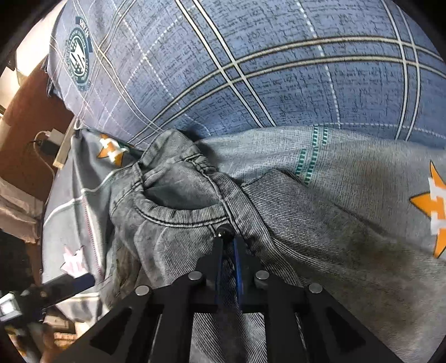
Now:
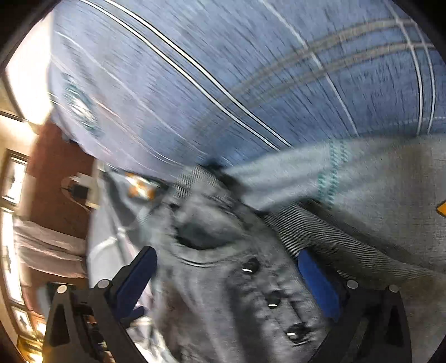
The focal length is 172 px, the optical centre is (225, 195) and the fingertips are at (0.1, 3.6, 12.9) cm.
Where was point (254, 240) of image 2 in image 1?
[229, 206]
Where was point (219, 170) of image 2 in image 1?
[196, 139]
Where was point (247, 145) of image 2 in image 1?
[232, 115]
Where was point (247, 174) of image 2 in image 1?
[225, 144]
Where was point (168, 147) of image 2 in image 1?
[153, 106]
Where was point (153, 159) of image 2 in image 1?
[133, 119]
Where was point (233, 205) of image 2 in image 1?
[209, 170]
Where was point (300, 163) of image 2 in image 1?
[281, 140]
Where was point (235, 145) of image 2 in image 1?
[221, 112]
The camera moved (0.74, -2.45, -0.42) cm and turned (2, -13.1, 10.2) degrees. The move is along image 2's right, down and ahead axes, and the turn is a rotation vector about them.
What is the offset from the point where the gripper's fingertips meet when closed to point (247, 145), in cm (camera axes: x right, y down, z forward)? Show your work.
Same point in image 1: (232, 115)
Lens distortion: too large to triangulate
Depth ≈ 13.1 cm
Right of the camera ≈ 1.7 cm
Down from the camera ≈ -4.0 cm
From the fingertips = (right, down, depth) - fingertips = (1.7, -4.0, 13.1) - (0.1, 3.6, 12.9) = (1.6, -7.6, 0.2) cm
Between the fingers? no
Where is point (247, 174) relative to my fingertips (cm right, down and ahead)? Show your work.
Same point in image 1: (225, 144)
Lens distortion: small
With the camera's turn undone = (225, 144) rotated by (-2, 13.1, -10.2) degrees = (256, 147)
Parallax in y = 147 - 174 = -27 px
Pixels from centre = 147 - 195 = -48 px
Depth = (focal length · move down - pixels from centre · move ahead) / parallax = (172 · (-2.45) - (-48) · (-0.42)) / (-27) = (-421.4 - 20.16) / (-27) = -441.56 / (-27) = 16.4 cm
Right of the camera = (x - centre x) · depth / focal length = (247 - 225) · 16.4 / 172 = 2.1 cm
Down from the camera = (y - centre y) · depth / focal length = (174 - 195) · 16.4 / 172 = -2.0 cm
From the fingertips = (right, down, depth) - fingertips = (2.1, -2.0, 16.4) - (0.1, 3.6, 12.9) = (2.0, -5.6, 3.5) cm
Between the fingers? no
